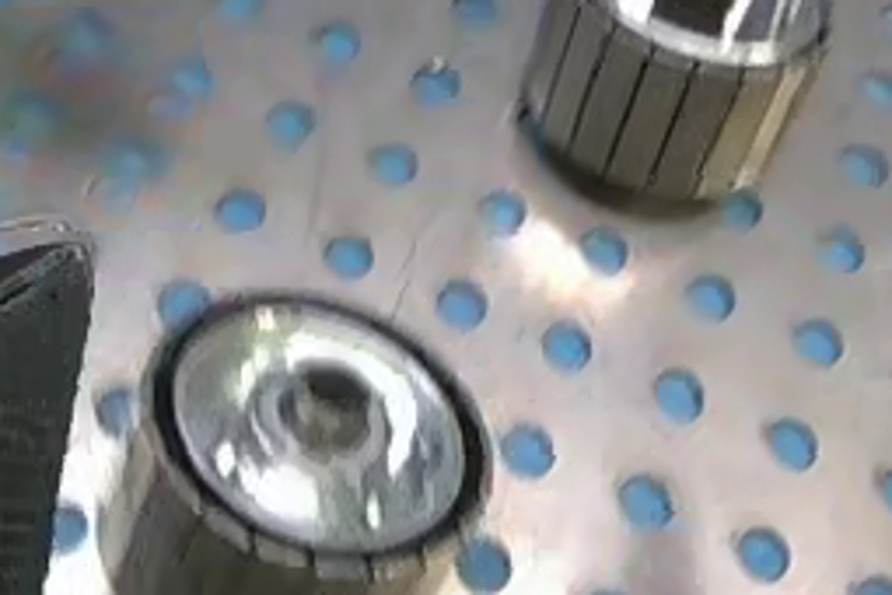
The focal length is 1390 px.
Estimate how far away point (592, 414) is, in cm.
16.9
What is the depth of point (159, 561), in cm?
13.6
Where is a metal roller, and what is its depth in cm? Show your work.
Position in the image: (680, 36)
Edges: (544, 17), (803, 91)
Apparent span = √((803 − 544)² + (91 − 17)²) = 269 px
Real span ≈ 3.4 cm
Distance from the camera = focal length × real span / apparent span = 1390 × 3.4 / 269 = 17.6 cm
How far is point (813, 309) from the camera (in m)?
0.18
